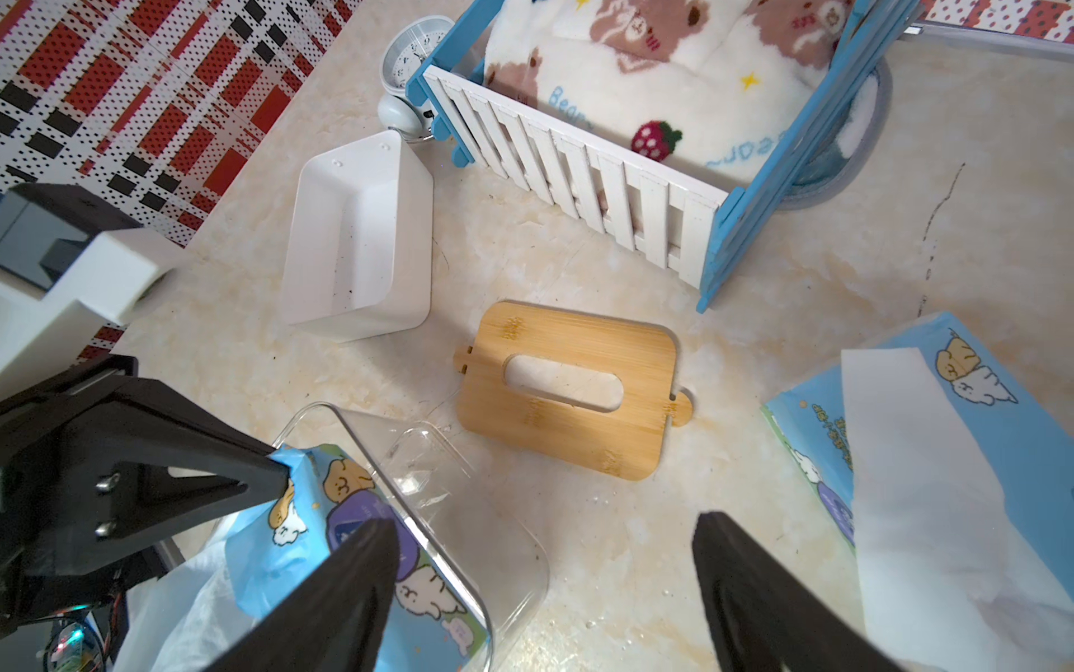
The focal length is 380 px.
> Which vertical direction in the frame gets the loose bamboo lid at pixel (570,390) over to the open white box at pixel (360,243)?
Up
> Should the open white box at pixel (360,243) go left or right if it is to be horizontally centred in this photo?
Right
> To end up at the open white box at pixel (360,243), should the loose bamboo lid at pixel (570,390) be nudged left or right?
Left
